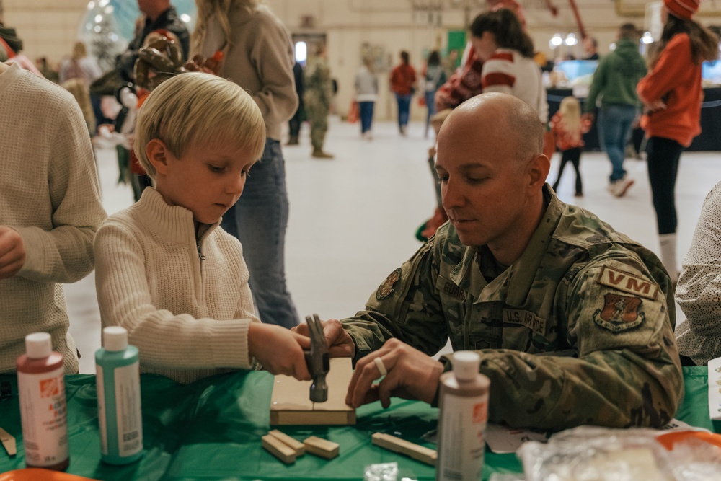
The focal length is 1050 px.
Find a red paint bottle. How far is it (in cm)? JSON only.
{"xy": [43, 404], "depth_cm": 133.5}
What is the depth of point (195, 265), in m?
1.759
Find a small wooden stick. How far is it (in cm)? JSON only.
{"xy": [405, 448], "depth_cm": 145.8}
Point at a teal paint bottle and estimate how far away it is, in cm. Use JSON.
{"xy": [118, 398], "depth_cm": 137.8}
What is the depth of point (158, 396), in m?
1.646
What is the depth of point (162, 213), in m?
1.730
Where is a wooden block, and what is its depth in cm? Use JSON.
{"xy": [308, 410], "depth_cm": 153.9}
